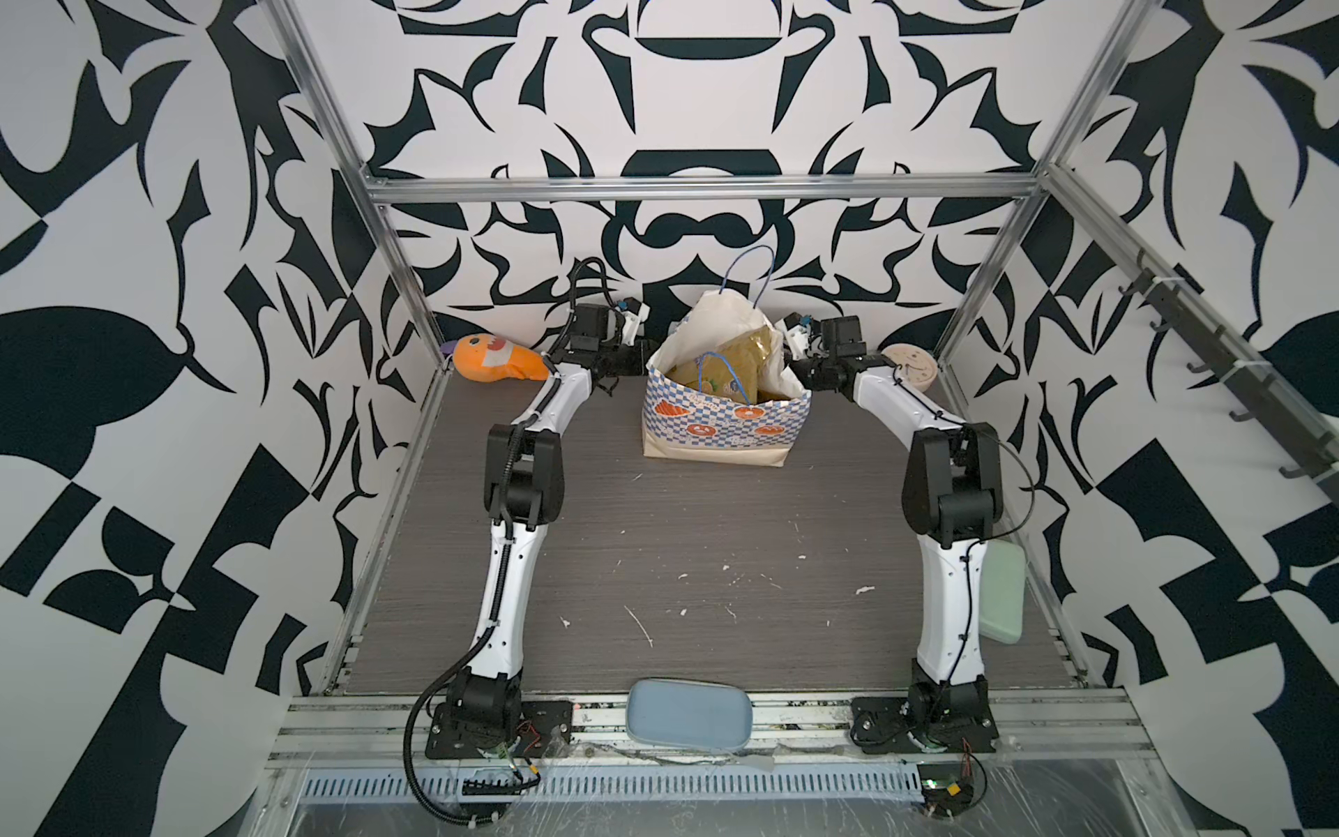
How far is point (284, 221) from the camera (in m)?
0.774
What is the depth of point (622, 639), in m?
0.839
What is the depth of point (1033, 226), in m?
0.984
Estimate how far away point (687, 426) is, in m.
0.903
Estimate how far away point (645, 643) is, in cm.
83.5
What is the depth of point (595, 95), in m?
0.852
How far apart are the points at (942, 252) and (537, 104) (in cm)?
82.2
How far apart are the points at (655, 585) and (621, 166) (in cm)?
73.7
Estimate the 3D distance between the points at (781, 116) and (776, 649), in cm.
86.5
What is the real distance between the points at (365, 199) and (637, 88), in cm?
52.6
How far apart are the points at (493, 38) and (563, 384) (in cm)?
52.4
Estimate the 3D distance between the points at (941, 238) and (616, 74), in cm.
68.9
